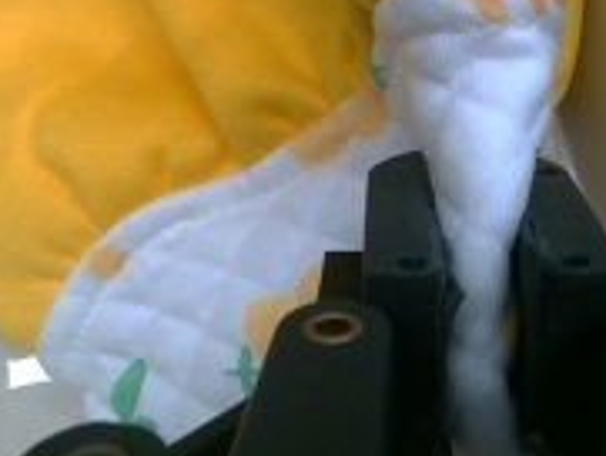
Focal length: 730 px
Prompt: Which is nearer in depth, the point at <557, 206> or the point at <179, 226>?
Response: The point at <557, 206>

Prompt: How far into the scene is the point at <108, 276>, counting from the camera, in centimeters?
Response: 14 cm

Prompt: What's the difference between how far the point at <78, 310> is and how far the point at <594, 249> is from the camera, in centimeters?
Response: 7 cm

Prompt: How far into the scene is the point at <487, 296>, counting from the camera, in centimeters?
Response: 8 cm

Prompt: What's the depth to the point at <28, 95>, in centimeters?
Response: 14 cm

